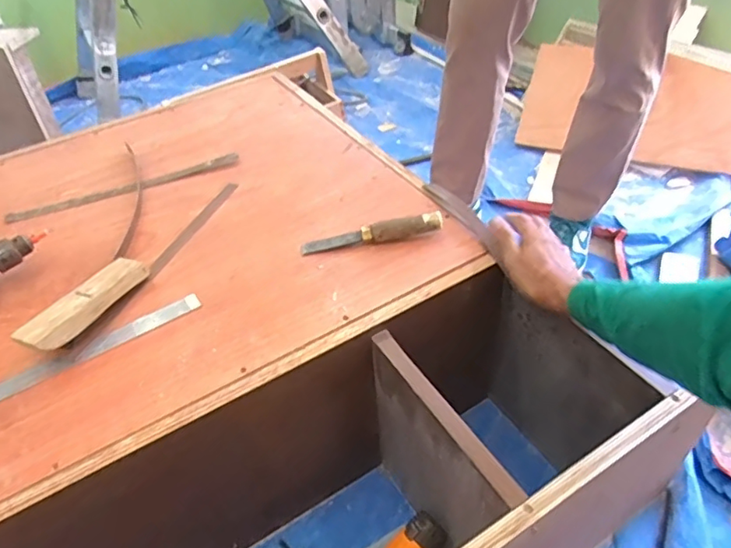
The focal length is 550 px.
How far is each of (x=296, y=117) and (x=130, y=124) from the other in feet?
1.14

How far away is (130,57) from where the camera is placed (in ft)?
6.99

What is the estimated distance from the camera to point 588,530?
82.0cm

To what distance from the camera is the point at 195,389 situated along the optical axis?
63.9cm

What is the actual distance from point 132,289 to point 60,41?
61.09 inches

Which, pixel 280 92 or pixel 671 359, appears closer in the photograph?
pixel 671 359

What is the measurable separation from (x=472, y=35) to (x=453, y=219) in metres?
0.39

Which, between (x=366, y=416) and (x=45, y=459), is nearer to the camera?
(x=45, y=459)

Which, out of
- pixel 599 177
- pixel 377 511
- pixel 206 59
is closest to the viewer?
pixel 377 511

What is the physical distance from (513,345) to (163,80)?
1726 millimetres

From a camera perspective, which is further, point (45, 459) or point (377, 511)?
point (377, 511)

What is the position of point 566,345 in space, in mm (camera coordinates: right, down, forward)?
(268, 95, 736)

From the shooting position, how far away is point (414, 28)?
2.18 metres

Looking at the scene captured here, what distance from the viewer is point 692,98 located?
4.398 feet

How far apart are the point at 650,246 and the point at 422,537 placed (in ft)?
2.69

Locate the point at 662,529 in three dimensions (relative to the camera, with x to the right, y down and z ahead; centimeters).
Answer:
(43.8, 37.7, 81.4)

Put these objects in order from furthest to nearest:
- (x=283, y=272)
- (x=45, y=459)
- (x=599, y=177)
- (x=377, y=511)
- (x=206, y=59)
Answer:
(x=206, y=59)
(x=599, y=177)
(x=377, y=511)
(x=283, y=272)
(x=45, y=459)

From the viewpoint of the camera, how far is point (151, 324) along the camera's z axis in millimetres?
721

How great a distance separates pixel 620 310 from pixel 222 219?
576 mm

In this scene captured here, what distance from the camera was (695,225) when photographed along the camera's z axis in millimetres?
1234

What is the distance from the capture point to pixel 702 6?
1481mm

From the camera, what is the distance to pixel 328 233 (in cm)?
82.8

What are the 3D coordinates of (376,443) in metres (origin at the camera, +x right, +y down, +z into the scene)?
(0.018, 0.273, 0.891)
